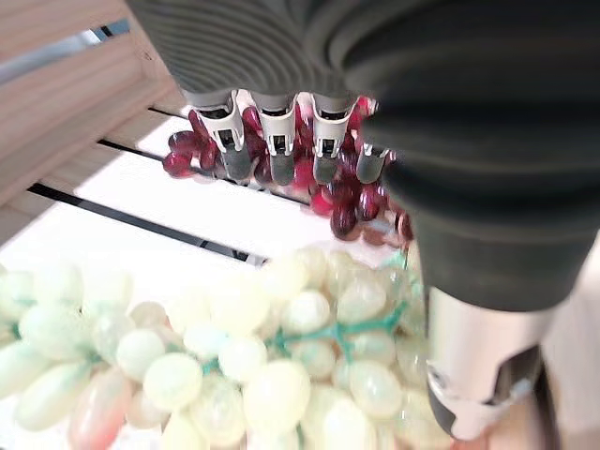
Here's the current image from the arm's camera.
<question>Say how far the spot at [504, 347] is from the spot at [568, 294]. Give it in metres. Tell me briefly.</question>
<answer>Somewhere around 0.017m.</answer>
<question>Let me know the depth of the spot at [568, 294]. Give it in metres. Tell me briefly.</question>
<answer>Estimated at 0.060m.</answer>
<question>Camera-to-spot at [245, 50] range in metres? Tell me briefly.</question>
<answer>Its depth is about 0.068m.</answer>
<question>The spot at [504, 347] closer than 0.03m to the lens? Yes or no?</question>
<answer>no</answer>
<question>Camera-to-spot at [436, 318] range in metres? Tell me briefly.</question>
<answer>The depth is 0.072m.</answer>
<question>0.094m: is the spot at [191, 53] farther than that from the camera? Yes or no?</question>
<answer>no</answer>
